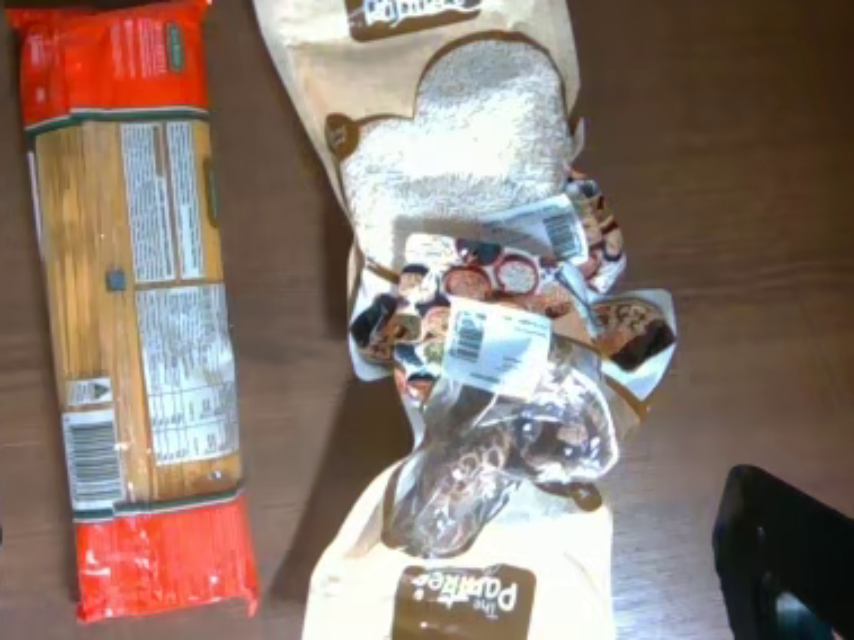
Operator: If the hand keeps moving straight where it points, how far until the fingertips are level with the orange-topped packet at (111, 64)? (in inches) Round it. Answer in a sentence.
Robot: The forward offset of the orange-topped packet at (111, 64) from the gripper's fingertips along the gripper's pointing direction is 11 in.
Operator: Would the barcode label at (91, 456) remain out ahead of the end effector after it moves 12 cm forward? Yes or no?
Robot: yes
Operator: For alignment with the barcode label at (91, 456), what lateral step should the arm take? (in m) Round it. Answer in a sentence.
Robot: For the fingers to line up with the barcode label at (91, 456), the hand should shift 0.12 m left.
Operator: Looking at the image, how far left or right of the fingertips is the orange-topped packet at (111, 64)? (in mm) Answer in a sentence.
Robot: With respect to the gripper tips, the lateral displacement of the orange-topped packet at (111, 64) is 117 mm left.
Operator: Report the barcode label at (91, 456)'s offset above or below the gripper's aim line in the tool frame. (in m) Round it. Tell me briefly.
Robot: It's 0.16 m down.
